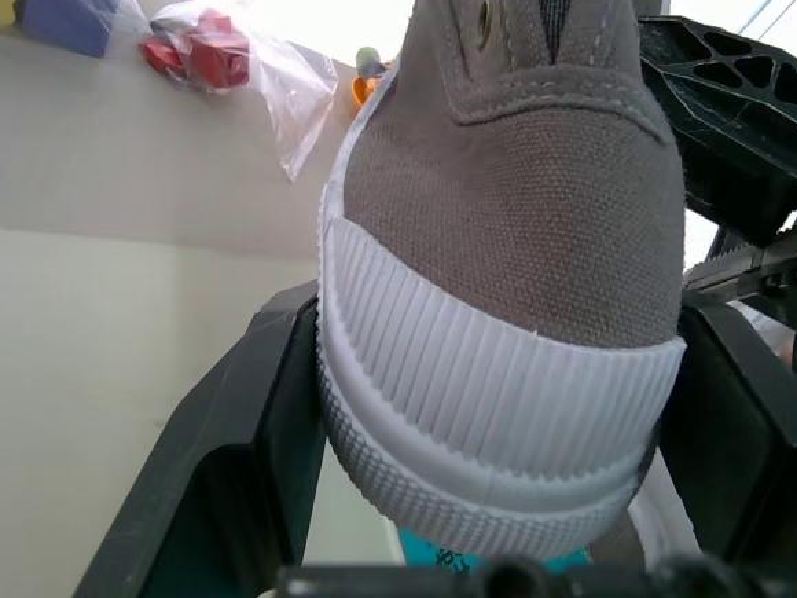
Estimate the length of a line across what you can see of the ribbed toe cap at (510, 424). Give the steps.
Real size: about 4.5 cm
Edge pixels: (321, 355), (638, 471)
Size in the image = sqrt((638 - 321)^2 + (471 - 355)^2) = 338 px
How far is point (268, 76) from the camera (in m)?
0.384
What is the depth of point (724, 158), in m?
0.109
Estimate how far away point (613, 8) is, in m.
0.068
